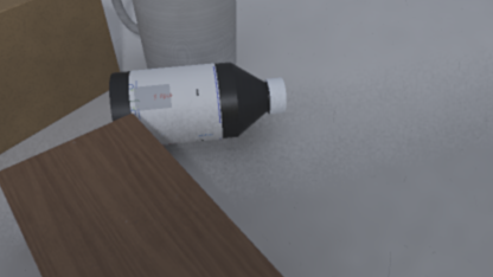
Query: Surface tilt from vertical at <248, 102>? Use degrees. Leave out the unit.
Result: 25
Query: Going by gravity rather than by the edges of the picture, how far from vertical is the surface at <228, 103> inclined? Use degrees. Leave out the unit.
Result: 33
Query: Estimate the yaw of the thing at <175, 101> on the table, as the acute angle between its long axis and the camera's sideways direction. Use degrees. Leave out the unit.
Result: 9
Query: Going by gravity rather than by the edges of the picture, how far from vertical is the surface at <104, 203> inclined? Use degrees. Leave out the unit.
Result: 90
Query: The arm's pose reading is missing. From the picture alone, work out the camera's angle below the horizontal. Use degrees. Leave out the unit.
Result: 43
